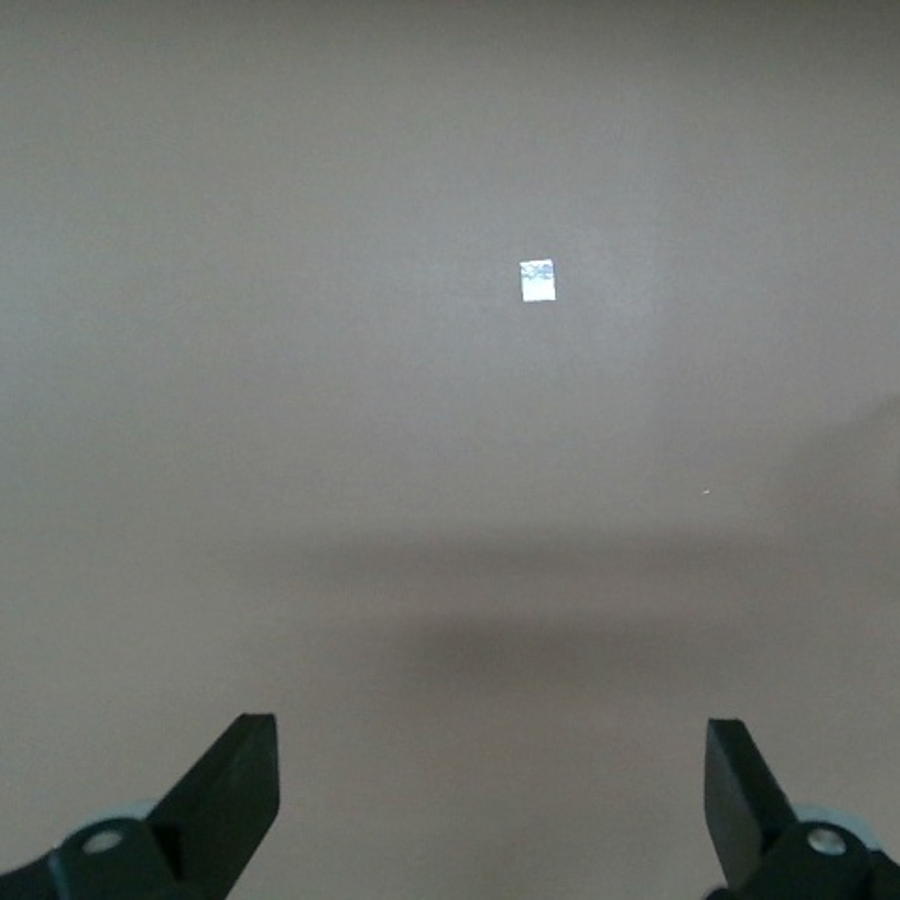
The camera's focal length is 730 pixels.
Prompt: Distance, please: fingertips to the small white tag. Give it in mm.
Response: ~435 mm.

